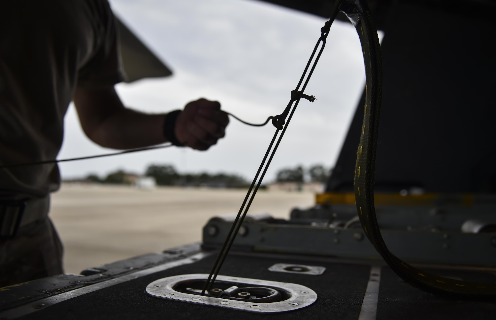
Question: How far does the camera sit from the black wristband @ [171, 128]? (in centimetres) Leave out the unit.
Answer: 91

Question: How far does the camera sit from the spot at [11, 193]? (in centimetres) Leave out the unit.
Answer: 87

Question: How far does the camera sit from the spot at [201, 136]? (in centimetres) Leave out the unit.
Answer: 84

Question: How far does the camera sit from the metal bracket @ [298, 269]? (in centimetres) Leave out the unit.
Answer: 84

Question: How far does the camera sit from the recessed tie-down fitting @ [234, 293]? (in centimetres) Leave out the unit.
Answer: 71

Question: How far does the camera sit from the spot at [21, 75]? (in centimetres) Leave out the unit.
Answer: 87

